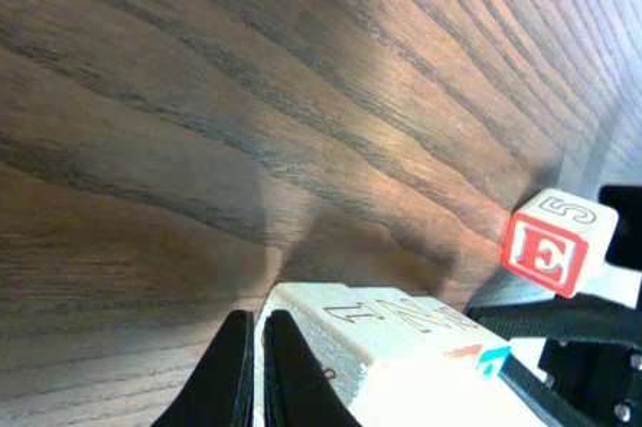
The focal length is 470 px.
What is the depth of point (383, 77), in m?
0.114
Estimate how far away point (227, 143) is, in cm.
9.0
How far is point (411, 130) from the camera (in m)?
0.131
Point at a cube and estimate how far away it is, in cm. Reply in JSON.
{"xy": [561, 225], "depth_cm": 18.6}
